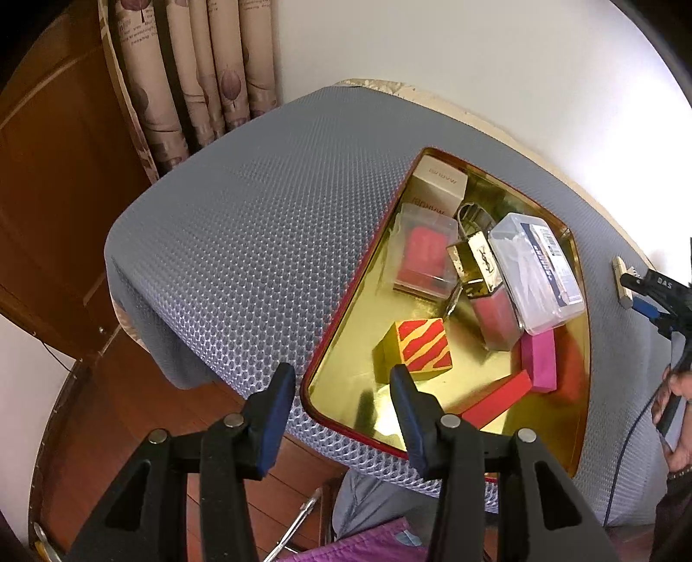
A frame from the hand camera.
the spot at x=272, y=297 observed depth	7.7 inches
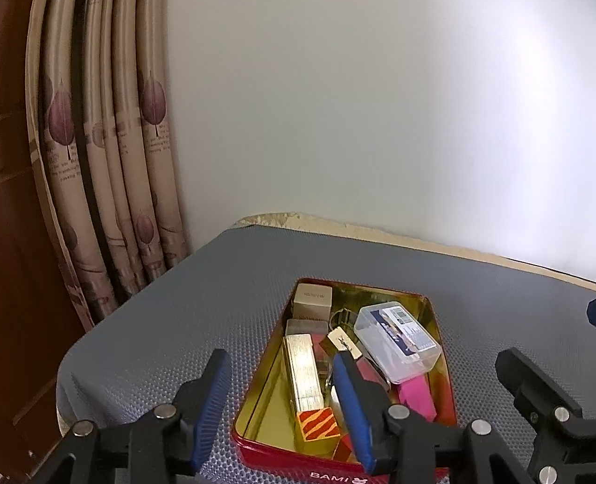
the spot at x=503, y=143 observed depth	20.5 inches
